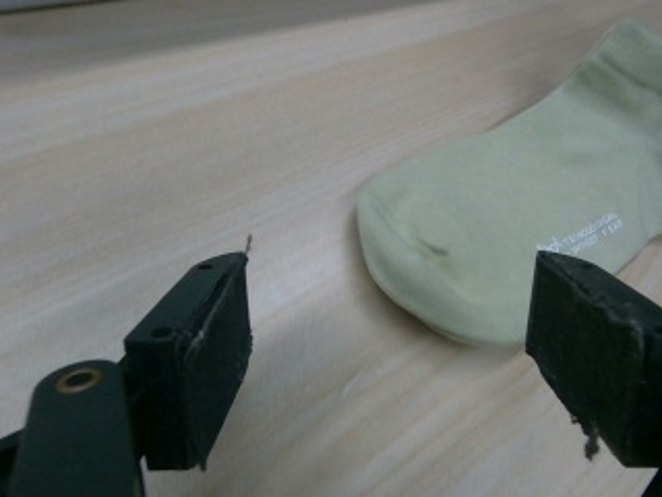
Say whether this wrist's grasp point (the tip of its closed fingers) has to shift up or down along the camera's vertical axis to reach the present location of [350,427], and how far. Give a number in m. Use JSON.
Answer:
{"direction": "down", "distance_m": 0.041}

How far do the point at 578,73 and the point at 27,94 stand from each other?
229mm

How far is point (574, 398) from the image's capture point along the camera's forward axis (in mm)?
79

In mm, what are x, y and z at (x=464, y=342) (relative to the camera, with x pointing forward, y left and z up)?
(141, -43, -30)

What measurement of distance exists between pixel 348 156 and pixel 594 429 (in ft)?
0.399

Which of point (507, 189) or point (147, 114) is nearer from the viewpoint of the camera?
point (147, 114)

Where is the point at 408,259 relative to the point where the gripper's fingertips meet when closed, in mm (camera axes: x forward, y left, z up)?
(34, -10, 4)

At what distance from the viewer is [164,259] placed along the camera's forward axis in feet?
0.436

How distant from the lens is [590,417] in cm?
7.4

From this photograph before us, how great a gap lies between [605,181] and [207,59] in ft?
0.577

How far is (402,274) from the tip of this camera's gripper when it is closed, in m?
0.033

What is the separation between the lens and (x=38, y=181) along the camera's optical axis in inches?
5.33

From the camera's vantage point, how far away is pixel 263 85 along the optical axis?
17.5 cm

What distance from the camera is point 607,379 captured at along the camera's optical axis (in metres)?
0.070

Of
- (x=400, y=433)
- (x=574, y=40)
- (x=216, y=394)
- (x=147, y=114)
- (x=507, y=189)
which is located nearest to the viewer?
(x=216, y=394)

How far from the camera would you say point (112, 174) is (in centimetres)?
14.2

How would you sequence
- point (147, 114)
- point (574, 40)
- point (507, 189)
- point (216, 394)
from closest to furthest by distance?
1. point (216, 394)
2. point (147, 114)
3. point (507, 189)
4. point (574, 40)

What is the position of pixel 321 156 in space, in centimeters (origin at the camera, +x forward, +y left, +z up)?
(16.5, 0.3, 3.4)

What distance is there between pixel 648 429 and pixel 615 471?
9.0 centimetres

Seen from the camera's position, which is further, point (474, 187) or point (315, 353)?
point (474, 187)

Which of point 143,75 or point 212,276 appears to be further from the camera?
point 143,75

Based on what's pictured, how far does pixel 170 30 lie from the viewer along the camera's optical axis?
178 millimetres

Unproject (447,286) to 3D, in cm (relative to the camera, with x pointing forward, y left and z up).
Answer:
(14.6, -3.9, -1.3)

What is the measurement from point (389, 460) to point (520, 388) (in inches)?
1.96

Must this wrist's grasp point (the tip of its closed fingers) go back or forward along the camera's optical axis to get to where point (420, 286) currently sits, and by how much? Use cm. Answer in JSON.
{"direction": "forward", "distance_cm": 3.1}

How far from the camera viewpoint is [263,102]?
6.75 inches

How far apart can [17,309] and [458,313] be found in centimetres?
12.2
